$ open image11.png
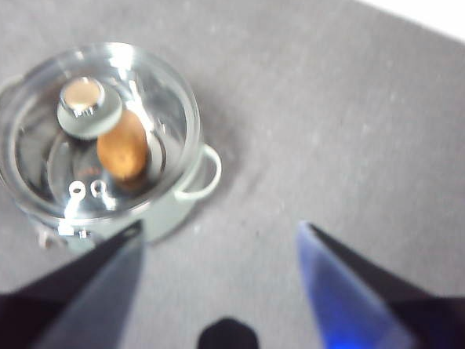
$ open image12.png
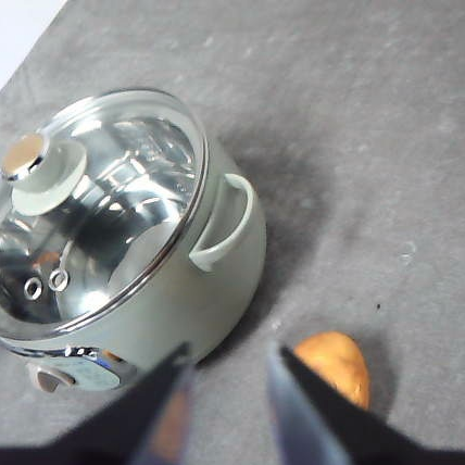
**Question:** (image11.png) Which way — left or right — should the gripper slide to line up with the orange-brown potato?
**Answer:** Left

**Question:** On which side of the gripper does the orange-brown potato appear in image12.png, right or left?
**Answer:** Right

